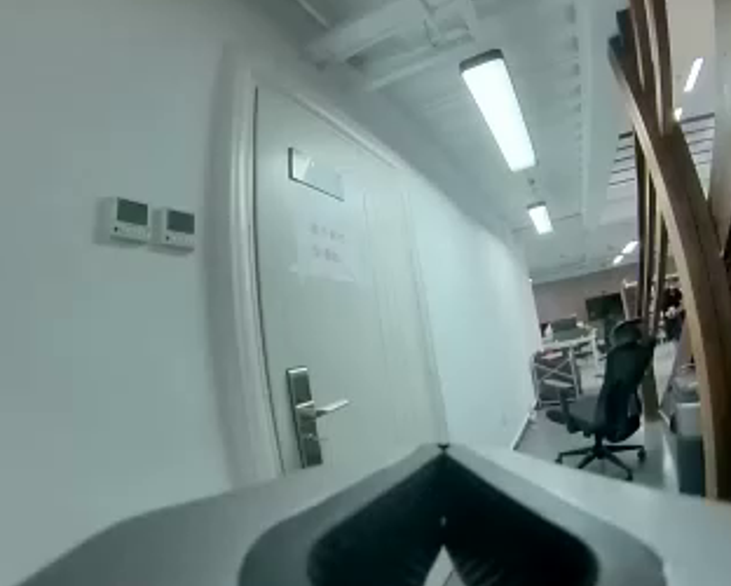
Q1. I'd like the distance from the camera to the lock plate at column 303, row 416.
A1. It's about 36.5 in away.

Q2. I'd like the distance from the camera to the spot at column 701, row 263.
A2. It's about 36.4 in away.

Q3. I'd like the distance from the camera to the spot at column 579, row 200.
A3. It's about 130.4 in away.

